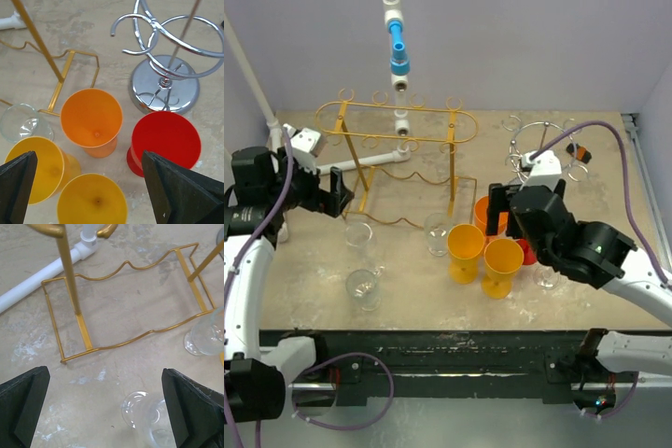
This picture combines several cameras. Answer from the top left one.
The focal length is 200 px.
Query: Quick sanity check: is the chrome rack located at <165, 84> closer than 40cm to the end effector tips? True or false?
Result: true
